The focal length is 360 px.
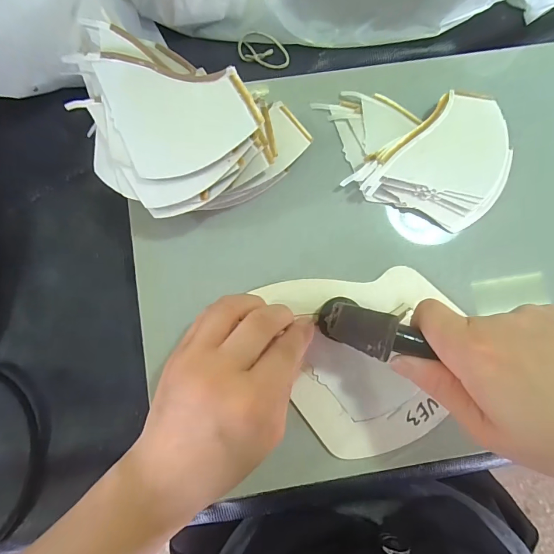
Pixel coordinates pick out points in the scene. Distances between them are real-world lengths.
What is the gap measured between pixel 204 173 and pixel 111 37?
98 mm

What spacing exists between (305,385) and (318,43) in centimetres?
27.0

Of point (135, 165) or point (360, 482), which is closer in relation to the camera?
point (135, 165)

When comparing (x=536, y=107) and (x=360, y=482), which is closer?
(x=536, y=107)

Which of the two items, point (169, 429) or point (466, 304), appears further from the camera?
point (466, 304)

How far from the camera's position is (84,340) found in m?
0.27

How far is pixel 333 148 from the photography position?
27.0cm

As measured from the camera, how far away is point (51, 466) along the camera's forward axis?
0.828 ft

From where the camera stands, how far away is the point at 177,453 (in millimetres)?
188

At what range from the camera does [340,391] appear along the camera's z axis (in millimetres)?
242

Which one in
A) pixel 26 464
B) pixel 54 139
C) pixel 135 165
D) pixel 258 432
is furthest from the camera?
pixel 54 139

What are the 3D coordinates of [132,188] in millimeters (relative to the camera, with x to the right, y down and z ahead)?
(-92, -57, 231)

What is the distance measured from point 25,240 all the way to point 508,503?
1.618 feet

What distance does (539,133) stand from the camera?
0.27 meters

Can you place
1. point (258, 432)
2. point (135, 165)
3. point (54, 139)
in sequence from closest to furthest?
point (258, 432), point (135, 165), point (54, 139)

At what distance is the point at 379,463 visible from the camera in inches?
9.48

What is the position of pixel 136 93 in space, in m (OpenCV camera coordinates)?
(-0.084, -0.110, 0.216)

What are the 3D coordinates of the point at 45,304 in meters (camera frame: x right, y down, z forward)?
(-0.172, 0.020, 0.270)

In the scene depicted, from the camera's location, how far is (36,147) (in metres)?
0.28

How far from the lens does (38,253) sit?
0.27m

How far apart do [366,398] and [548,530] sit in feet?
3.79

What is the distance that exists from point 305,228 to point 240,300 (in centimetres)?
7.7
